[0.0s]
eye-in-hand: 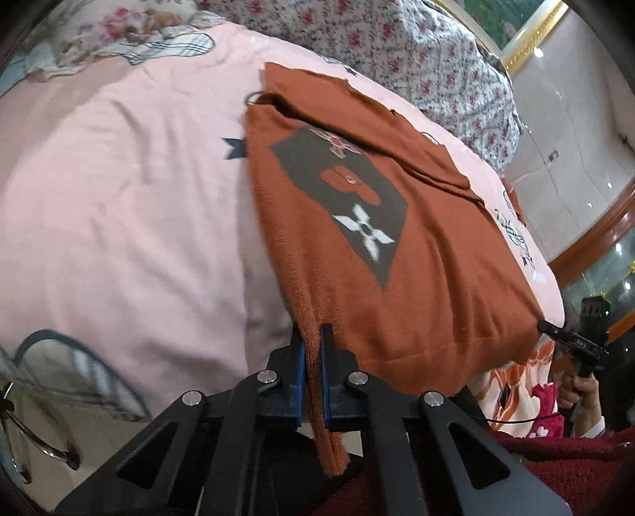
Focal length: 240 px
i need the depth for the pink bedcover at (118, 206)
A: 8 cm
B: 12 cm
B
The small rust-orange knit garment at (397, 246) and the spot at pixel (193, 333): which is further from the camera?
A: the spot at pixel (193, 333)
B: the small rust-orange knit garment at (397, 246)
B
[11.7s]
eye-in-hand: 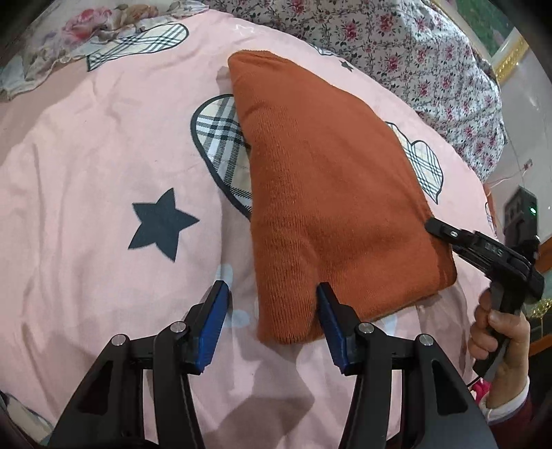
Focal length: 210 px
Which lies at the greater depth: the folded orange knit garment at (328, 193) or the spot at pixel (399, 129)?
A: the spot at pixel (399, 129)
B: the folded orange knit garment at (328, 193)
A
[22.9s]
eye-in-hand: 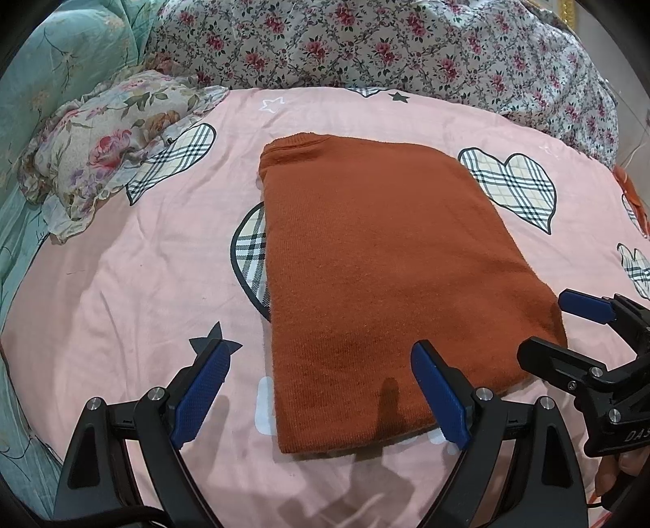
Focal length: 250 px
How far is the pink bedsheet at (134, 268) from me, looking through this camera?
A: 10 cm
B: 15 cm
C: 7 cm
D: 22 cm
D
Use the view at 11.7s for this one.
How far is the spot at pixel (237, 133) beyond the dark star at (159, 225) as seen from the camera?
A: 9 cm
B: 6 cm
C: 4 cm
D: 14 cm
B
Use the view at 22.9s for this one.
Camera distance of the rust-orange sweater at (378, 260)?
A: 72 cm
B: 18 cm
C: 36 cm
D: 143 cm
B
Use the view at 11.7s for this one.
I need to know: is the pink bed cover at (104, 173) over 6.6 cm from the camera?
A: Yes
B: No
A
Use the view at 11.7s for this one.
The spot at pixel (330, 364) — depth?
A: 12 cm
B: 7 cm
A
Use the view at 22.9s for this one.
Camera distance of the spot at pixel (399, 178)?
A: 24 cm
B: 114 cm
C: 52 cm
A
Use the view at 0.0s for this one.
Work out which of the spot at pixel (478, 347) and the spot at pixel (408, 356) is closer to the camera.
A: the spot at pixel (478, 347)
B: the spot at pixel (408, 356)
B
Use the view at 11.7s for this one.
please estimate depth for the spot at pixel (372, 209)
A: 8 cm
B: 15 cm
B
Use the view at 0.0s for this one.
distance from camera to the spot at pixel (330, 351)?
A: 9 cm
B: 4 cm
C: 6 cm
A
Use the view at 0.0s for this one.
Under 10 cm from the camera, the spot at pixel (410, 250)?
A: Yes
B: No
B
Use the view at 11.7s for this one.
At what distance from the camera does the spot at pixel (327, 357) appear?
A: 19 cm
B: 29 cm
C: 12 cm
C
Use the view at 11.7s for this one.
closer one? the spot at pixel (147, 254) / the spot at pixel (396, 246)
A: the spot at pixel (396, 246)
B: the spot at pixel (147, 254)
B
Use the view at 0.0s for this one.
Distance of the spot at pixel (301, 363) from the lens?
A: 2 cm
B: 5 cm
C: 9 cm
C
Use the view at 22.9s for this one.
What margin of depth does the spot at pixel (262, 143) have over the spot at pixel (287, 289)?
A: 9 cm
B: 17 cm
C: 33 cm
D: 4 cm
B
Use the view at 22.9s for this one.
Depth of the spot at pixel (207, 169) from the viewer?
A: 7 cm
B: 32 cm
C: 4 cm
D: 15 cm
B
